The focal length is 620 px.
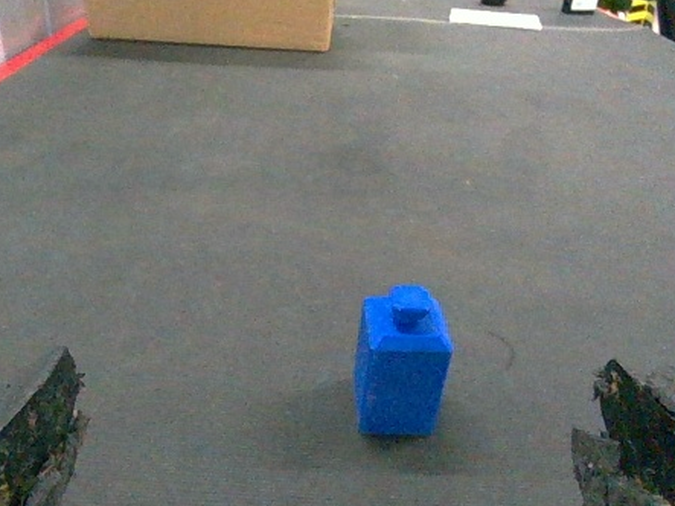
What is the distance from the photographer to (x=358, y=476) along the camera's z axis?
13.94 inches

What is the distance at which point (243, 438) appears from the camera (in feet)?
1.208

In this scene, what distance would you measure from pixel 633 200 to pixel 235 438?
52.4cm

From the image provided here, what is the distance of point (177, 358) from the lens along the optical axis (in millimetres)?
420

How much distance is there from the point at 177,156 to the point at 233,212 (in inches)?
6.16

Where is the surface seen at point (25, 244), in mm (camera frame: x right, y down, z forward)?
(-276, -7, 526)

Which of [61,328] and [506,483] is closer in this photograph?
[506,483]

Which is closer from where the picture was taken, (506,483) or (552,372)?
(506,483)

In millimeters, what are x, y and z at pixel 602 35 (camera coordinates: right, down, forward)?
(595, -491, 1423)

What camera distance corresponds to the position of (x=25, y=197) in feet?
1.964

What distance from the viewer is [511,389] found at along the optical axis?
421mm

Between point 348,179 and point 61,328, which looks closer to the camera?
point 61,328

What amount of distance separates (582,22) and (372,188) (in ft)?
3.833

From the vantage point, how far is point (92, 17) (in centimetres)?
109.9

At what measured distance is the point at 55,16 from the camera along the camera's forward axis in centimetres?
118.3

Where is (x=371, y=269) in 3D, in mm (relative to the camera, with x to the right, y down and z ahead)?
(28, 14, 531)

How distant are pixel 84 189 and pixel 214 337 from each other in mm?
279

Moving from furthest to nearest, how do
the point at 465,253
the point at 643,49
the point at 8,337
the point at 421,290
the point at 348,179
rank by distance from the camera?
the point at 643,49 → the point at 348,179 → the point at 465,253 → the point at 8,337 → the point at 421,290

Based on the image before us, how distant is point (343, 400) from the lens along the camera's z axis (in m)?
0.400

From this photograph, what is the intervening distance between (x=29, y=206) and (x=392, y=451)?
1.407 feet

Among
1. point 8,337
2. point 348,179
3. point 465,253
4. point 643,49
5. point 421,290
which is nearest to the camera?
point 421,290

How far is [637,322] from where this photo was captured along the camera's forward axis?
1.626ft

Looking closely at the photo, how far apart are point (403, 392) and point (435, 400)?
0.020m
